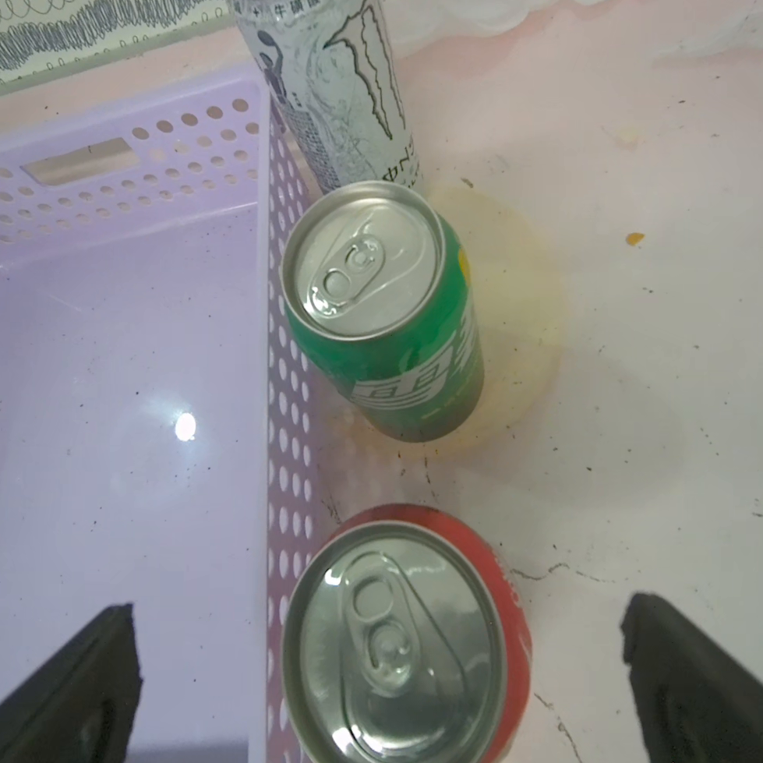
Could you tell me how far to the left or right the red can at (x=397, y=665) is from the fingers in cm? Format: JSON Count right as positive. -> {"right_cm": 0.4}
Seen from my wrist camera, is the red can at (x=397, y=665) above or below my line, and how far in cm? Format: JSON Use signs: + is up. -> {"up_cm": -3.2}
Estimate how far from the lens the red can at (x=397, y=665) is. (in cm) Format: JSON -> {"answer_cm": 12.3}
